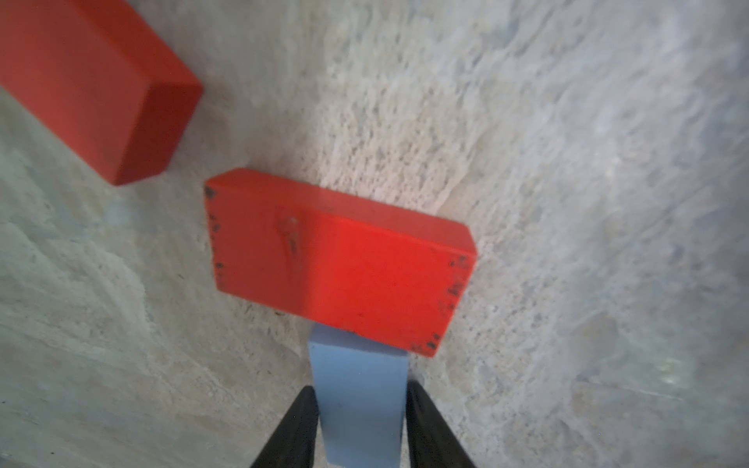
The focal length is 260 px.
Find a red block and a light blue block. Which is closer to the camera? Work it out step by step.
Red block: pixel (336, 263), depth ≈ 5.8 cm
Light blue block: pixel (359, 405), depth ≈ 8.1 cm
Depths: 5.8 < 8.1
Closer: red block
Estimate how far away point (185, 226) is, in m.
0.077
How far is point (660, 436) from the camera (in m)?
0.078
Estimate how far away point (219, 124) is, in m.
0.061
